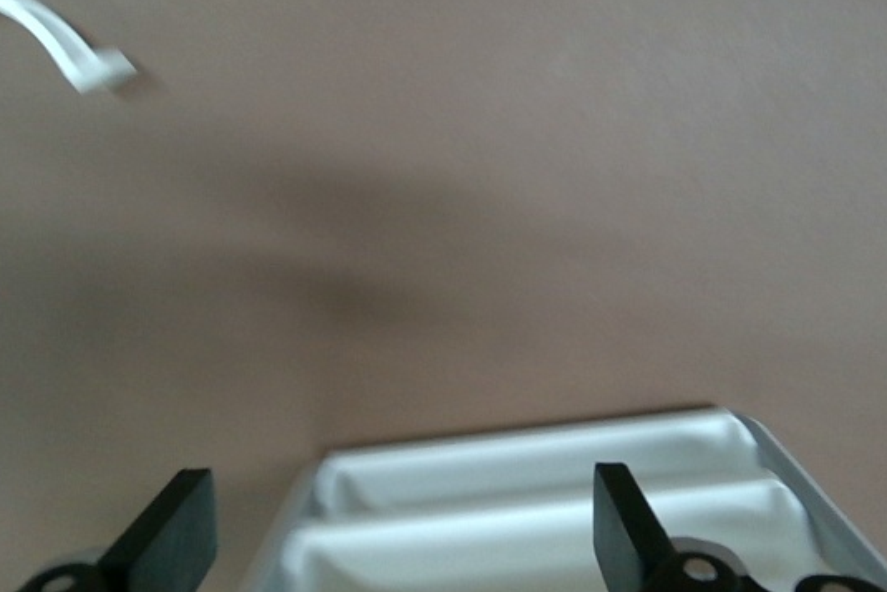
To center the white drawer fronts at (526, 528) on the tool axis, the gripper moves 5 cm right and 10 cm down.
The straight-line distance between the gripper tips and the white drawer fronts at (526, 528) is 19 cm.
